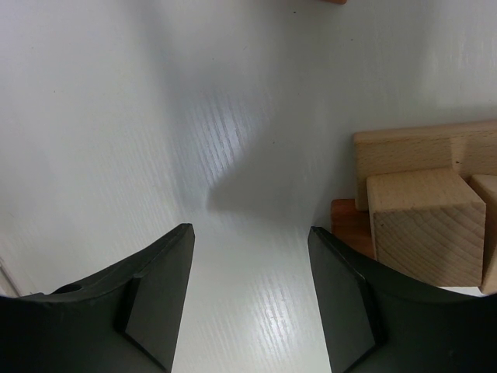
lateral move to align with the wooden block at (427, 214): 0.05 meters right
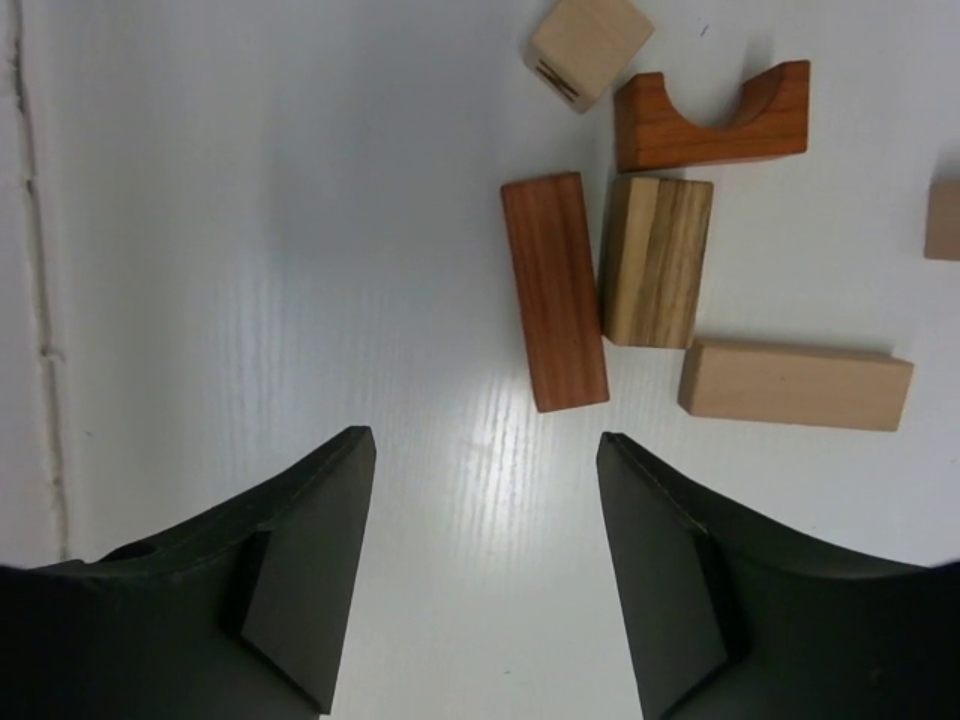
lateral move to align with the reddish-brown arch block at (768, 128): 0.10 meters right
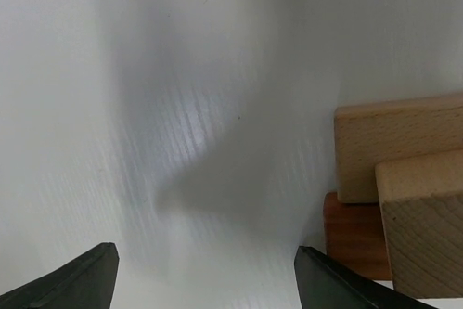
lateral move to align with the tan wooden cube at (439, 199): 0.06 meters right
